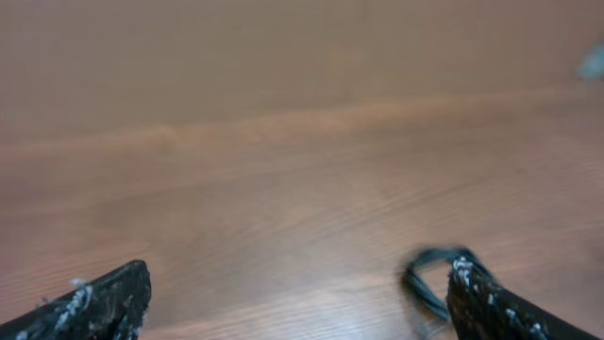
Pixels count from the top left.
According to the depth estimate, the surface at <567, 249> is 44 cm from the camera.
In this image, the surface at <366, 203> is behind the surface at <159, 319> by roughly 13 cm.
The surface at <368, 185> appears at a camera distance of 50 cm.
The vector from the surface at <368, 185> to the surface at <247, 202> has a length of 19 cm.
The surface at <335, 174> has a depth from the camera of 51 cm.
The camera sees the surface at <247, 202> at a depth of 45 cm.
